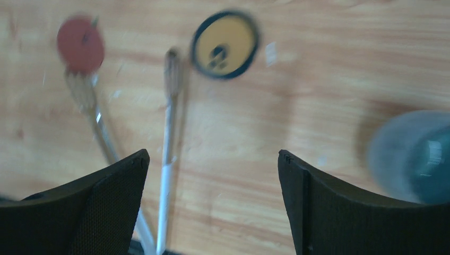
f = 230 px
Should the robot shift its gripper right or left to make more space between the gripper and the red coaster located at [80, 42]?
right
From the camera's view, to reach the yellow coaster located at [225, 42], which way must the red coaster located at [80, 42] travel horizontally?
right
